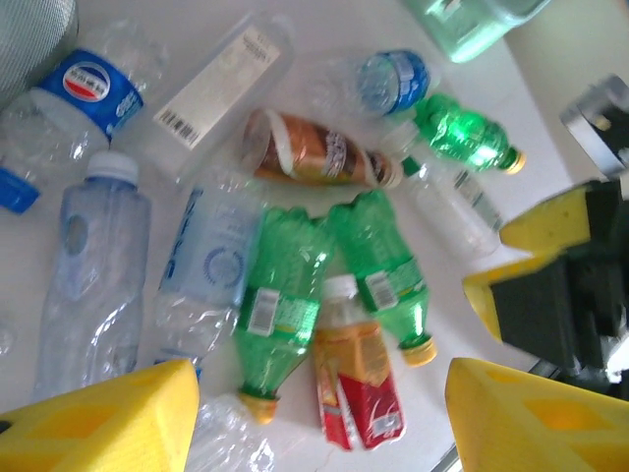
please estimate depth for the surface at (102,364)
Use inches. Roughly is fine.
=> 9 in
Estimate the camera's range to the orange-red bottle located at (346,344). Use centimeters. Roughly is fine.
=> 30 cm
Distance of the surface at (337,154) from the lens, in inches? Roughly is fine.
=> 13 in
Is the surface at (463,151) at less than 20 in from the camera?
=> Yes
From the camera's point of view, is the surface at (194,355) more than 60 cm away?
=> No
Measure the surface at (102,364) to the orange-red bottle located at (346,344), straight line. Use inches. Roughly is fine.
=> 7 in
